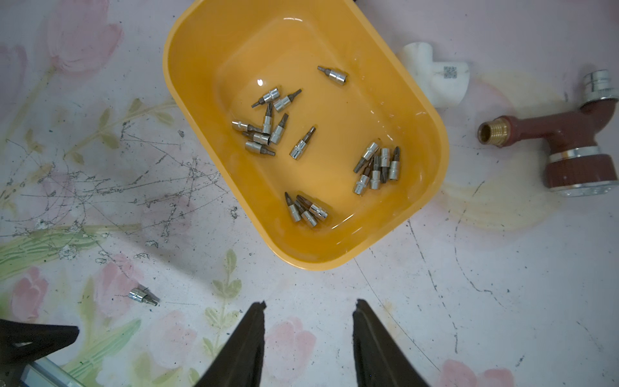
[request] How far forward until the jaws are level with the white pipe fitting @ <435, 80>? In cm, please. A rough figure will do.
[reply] 15 centimetres
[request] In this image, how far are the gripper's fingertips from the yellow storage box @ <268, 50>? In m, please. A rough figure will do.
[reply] 0.25 metres
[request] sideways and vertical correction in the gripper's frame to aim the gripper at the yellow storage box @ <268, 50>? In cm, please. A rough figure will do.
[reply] 5 centimetres left, 11 centimetres up
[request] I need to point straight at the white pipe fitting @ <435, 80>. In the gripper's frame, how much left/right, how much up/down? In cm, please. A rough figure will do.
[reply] 11 centimetres right, 8 centimetres up
